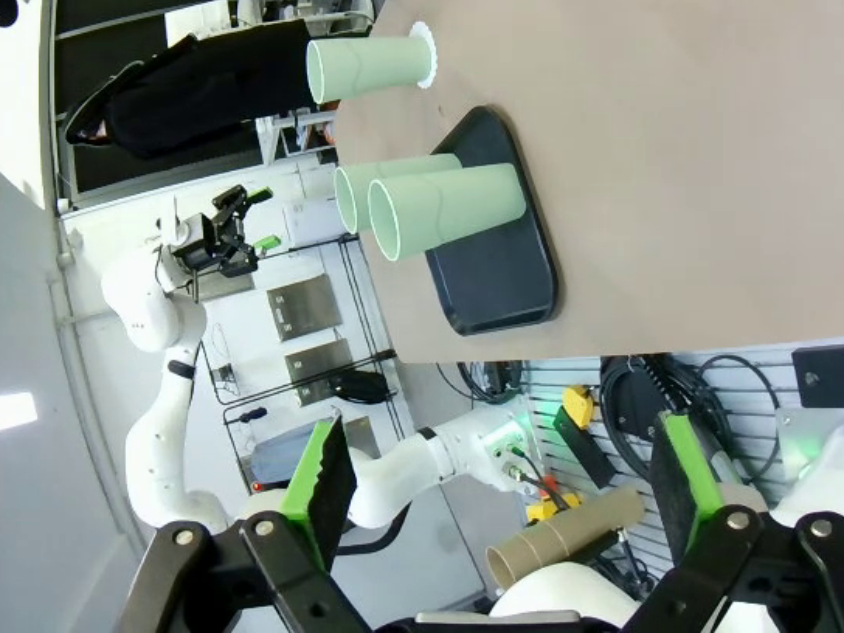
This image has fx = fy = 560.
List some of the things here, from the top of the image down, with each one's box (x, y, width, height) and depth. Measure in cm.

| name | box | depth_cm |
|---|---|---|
| light green cup | [306, 36, 127, 68] | 66.2 |
| black plastic tray | [425, 107, 134, 228] | 70.8 |
| light green cup | [335, 154, 127, 79] | 65.5 |
| light green cup | [368, 164, 158, 97] | 54.5 |
| yellow plastic part | [563, 385, 31, 45] | 88.5 |
| brown cardboard tube | [487, 487, 158, 103] | 73.4 |
| yellow plastic part | [526, 493, 54, 28] | 97.9 |

